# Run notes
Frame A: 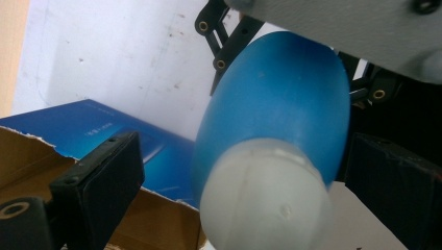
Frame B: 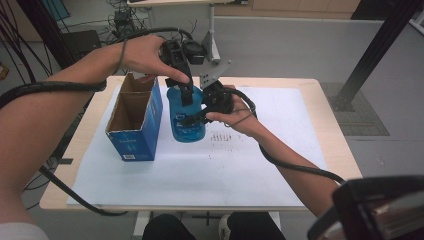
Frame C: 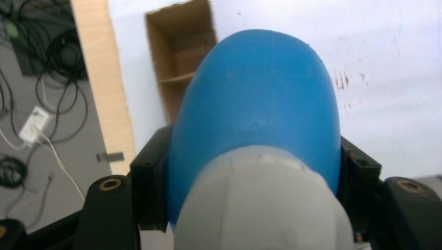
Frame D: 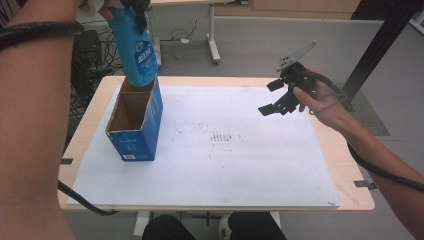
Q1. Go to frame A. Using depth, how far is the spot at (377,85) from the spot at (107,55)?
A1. 0.357 m

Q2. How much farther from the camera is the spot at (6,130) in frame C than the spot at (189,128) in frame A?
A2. 0.862 m

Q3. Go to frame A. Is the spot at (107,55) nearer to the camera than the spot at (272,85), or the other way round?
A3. the spot at (272,85)

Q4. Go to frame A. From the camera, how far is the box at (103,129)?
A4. 0.295 m

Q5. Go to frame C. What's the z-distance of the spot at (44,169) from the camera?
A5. 1.253 m

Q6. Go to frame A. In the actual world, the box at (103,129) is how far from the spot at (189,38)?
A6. 0.177 m

